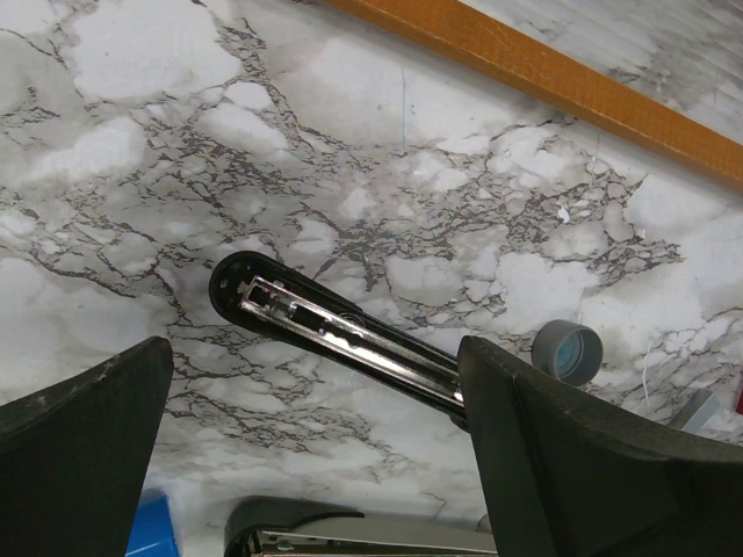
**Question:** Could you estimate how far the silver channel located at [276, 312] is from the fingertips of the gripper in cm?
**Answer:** 4.9 cm

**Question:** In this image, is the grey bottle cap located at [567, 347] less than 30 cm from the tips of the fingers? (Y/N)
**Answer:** Y

